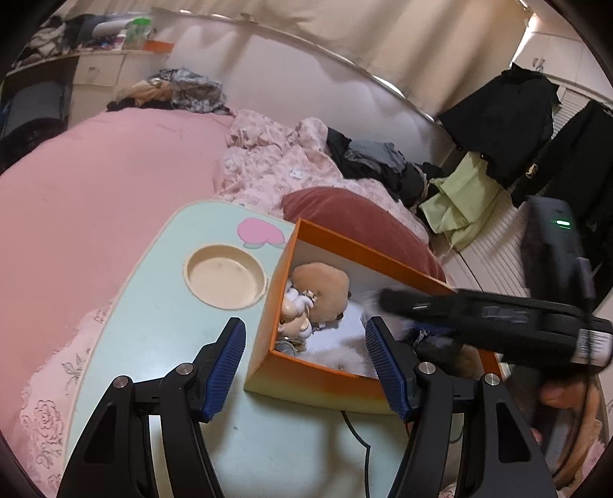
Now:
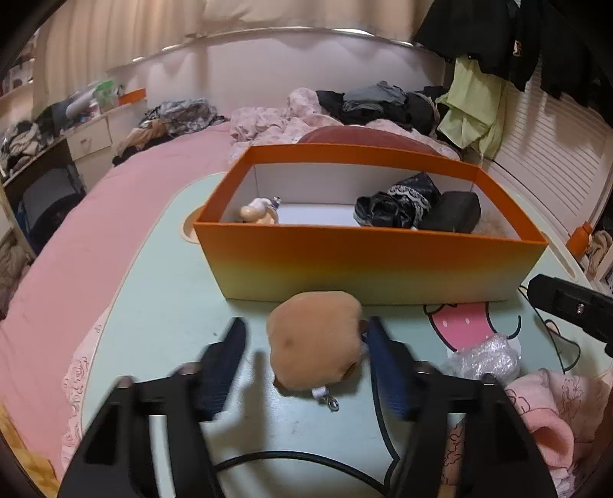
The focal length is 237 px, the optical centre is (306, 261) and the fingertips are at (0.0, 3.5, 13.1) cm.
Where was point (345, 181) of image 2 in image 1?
[360, 278]
